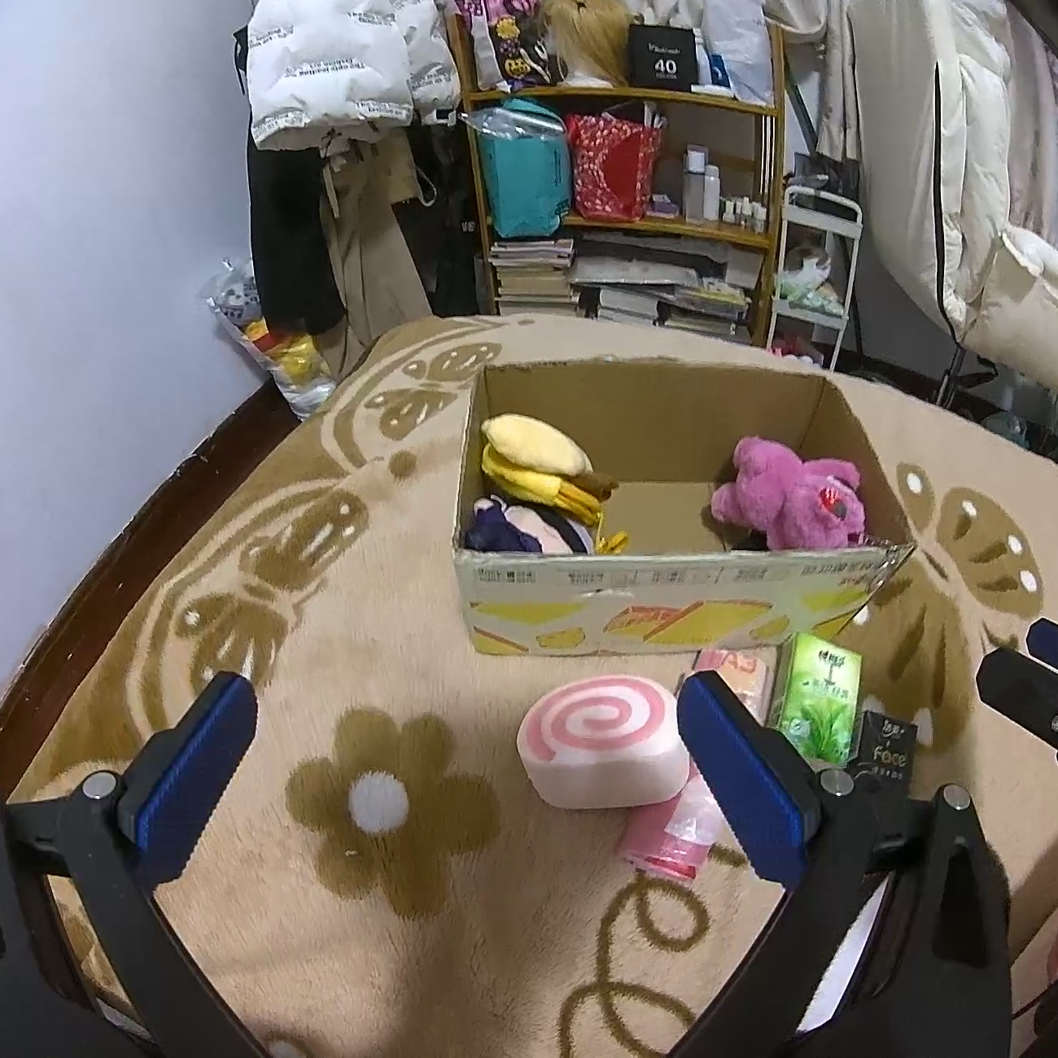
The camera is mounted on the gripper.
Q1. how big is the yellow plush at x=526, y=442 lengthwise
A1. It comes to about 6.4 centimetres.

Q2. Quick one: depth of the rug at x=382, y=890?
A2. Roughly 20.8 centimetres.

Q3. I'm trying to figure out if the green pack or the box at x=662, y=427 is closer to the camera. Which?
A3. Going with the green pack.

